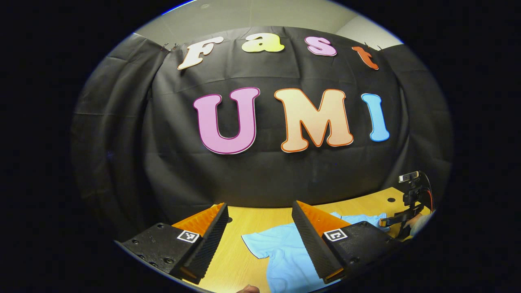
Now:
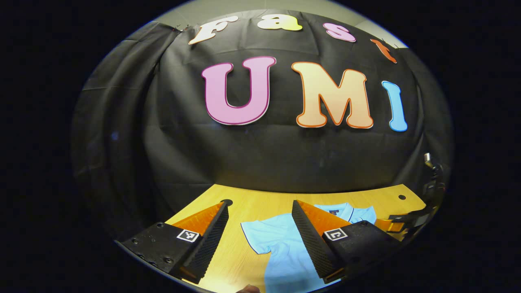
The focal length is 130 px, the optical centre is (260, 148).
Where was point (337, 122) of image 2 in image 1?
[318, 144]
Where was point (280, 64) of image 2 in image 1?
[264, 93]
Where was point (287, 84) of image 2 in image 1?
[271, 113]
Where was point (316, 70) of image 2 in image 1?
[297, 95]
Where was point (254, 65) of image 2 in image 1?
[240, 97]
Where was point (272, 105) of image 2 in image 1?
[258, 135]
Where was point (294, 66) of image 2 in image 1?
[276, 94]
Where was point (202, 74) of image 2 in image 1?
[194, 105]
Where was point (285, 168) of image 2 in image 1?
[275, 187]
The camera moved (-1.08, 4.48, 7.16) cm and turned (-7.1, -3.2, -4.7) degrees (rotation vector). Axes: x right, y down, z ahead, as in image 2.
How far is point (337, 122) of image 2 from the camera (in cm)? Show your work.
Same point in image 1: (318, 144)
Lens distortion: too large to triangulate
Estimated depth: about 39.7 cm
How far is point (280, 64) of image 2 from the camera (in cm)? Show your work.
Same point in image 1: (264, 93)
Lens distortion: too large to triangulate
Estimated depth: about 39.1 cm
